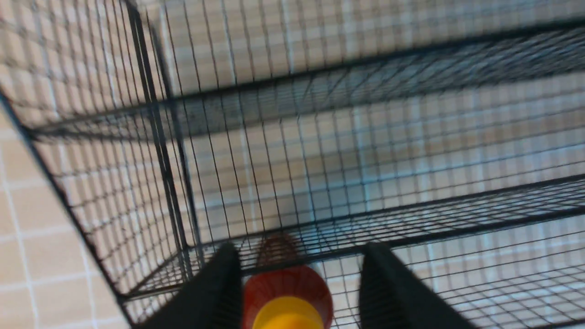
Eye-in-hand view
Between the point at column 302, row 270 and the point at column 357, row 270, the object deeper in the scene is the point at column 357, row 270.
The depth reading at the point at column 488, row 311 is 35 centimetres.
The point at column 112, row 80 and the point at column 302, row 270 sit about 22 centimetres from each other.
